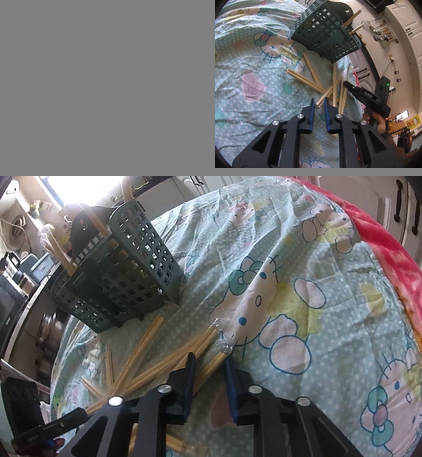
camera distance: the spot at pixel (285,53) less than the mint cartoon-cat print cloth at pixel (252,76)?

no

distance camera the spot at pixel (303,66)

14.9 cm

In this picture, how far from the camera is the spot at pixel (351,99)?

27.8 cm

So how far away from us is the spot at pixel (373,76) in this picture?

63.4 cm

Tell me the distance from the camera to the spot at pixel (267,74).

9.1 cm

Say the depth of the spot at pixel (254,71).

7.7 cm

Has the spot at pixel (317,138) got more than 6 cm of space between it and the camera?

yes

